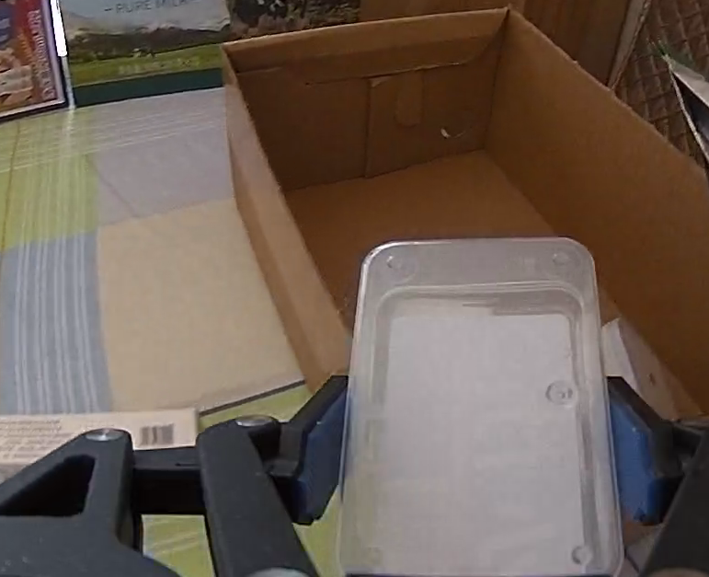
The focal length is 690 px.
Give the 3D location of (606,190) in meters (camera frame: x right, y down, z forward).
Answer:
(0.159, -0.062, 0.412)

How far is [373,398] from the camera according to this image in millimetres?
135

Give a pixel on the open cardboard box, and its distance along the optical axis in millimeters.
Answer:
[566, 154], 439 millimeters

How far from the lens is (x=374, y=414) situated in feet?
0.436

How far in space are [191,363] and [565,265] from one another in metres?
0.299

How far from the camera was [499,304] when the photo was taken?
0.466 feet

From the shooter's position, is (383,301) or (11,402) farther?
(11,402)

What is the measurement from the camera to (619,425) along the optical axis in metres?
0.116

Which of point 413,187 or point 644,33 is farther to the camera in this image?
point 644,33

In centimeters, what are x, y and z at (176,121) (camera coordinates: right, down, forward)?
(-15.7, -13.9, 56.8)

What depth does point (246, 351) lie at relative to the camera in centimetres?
41.0

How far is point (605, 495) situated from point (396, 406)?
0.043 meters

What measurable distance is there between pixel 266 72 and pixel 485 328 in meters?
0.330

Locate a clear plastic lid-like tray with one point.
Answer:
(479, 403)

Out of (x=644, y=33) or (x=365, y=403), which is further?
(x=644, y=33)

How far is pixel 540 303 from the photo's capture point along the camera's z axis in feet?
0.460

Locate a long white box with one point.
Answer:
(45, 432)

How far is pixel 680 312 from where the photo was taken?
0.375 metres

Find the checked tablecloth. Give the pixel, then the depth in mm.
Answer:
[33, 227], 472 mm

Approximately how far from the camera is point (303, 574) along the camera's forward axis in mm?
68

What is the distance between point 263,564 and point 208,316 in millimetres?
368
